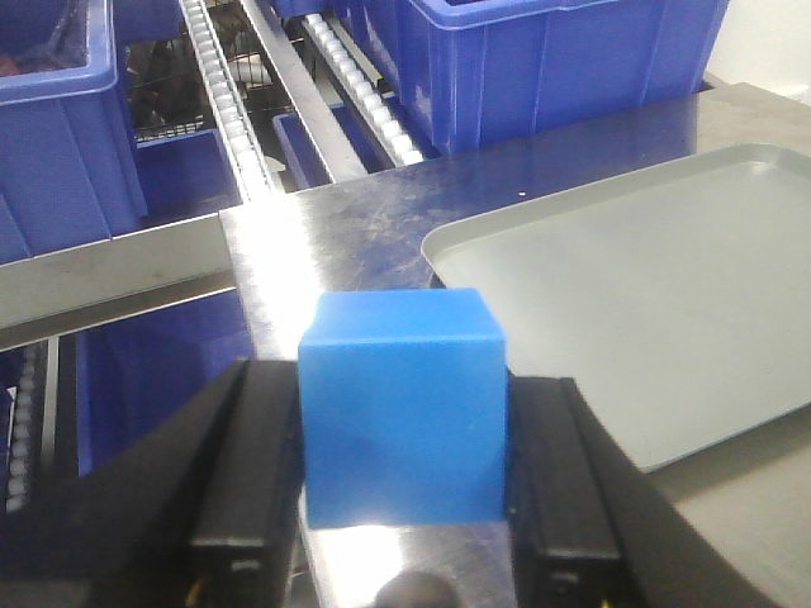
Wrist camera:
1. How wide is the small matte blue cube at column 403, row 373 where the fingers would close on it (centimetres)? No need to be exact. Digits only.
3
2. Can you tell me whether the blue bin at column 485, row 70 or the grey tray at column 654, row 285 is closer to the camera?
grey tray
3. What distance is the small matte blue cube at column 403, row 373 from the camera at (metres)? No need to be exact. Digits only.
0.10
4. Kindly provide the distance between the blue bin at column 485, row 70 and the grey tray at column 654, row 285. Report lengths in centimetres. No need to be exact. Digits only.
25
